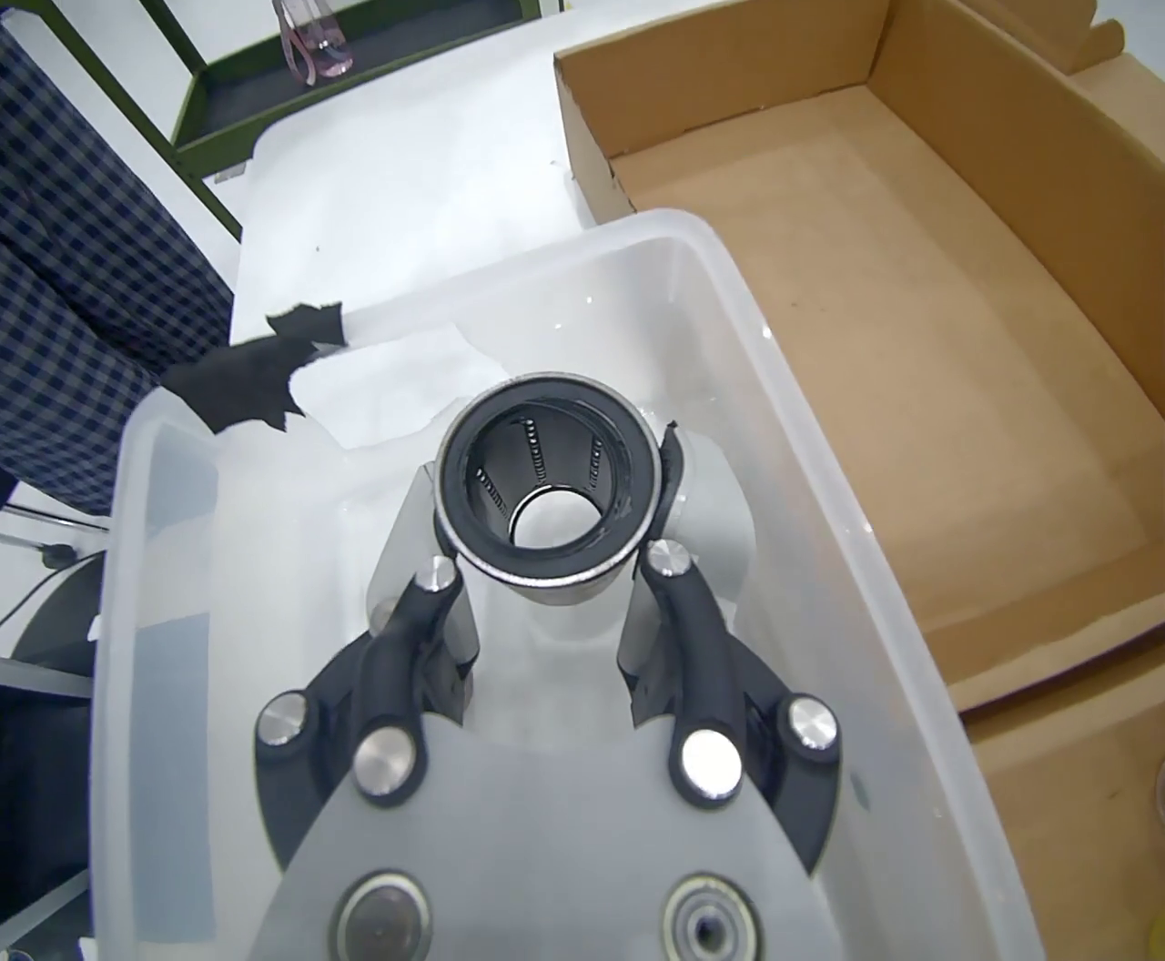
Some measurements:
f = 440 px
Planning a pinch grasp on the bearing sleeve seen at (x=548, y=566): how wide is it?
5.3 cm

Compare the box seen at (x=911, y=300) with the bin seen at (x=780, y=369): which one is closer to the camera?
the bin

